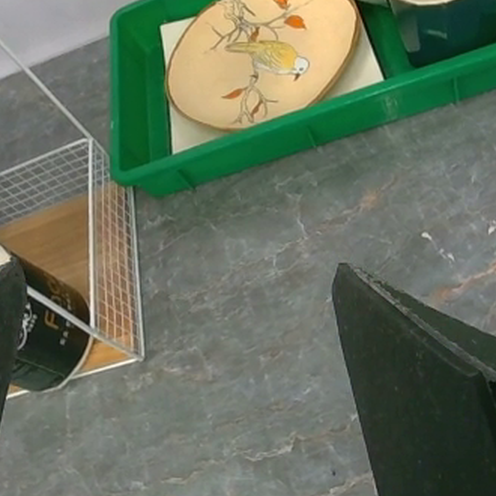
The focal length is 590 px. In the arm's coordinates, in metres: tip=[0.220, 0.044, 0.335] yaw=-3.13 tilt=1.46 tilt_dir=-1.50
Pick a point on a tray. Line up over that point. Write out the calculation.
Tray: pixel (163, 170)
Where the gripper would land: (391, 460)
Error right in the picture ≈ -0.145 m
Error up in the picture ≈ 0.245 m
Picture right, in the arm's axes = (cos(yaw), sin(yaw)) = (cos(-3.13), sin(-3.13)) = (-1.000, -0.012)
Picture up, in the arm's axes = (-sin(yaw), cos(yaw)) = (0.012, -1.000)
Move = error right × picture right + error up × picture up = -0.145 × (-1.000, -0.012) + 0.245 × (0.012, -1.000) = (0.148, -0.243) m
Goal = tip + move = (0.220, 0.044) + (0.148, -0.243) = (0.368, -0.199) m
Length of the move = √(0.148² + (-0.243)²) = 0.285 m
Lined up to begin with (within 0.02 m)? 0.285 ≥ 0.02, so no
